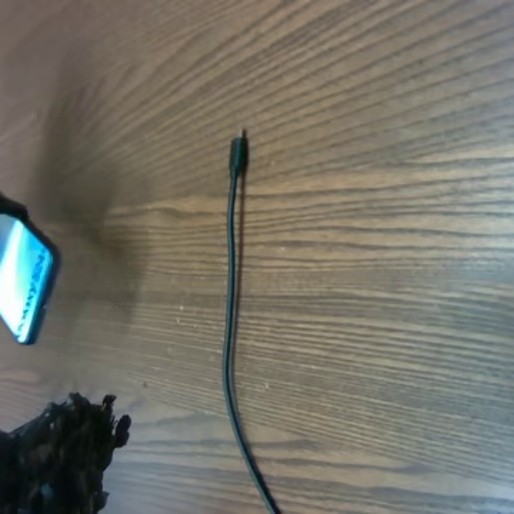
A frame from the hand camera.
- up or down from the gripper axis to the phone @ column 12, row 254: down
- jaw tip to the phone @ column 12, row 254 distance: 0.342 meters
